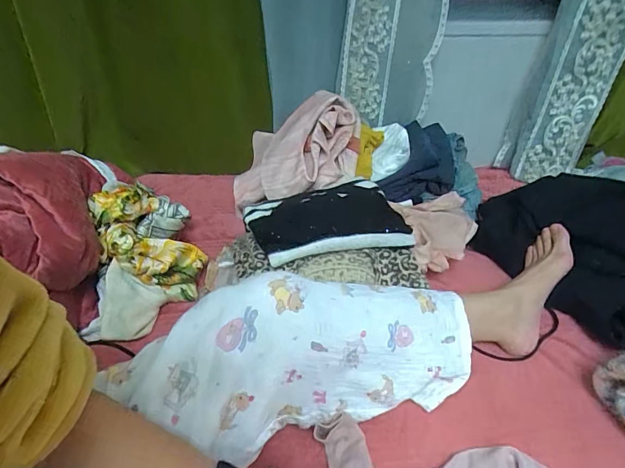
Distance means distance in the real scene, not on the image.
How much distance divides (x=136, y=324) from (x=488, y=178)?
32.92 inches

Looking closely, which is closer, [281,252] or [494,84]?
[281,252]

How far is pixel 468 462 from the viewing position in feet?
1.473

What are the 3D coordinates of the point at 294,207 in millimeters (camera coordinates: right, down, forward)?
(-29, -43, 615)

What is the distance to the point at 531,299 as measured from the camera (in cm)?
58.1

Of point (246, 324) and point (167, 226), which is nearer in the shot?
point (246, 324)

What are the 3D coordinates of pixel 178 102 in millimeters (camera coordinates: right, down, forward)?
(-355, -349, 1022)

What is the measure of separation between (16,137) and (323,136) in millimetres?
698

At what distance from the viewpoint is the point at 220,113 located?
3.333 feet

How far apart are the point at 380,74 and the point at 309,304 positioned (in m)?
0.611

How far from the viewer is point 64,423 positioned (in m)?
0.272

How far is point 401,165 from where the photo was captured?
0.759 meters

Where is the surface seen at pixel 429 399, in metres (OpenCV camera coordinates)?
(0.154, 0.219, 0.510)

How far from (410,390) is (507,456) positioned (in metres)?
0.123

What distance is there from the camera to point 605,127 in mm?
848

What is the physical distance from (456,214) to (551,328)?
0.237 m

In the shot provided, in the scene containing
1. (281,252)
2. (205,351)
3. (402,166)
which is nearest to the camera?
(205,351)

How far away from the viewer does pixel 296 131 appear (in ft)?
2.604

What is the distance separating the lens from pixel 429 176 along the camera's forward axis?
28.53 inches

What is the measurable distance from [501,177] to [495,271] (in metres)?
0.351

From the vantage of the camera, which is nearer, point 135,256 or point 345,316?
point 345,316

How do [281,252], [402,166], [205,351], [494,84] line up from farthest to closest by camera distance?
[494,84]
[402,166]
[281,252]
[205,351]

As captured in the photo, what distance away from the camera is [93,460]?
0.306 m
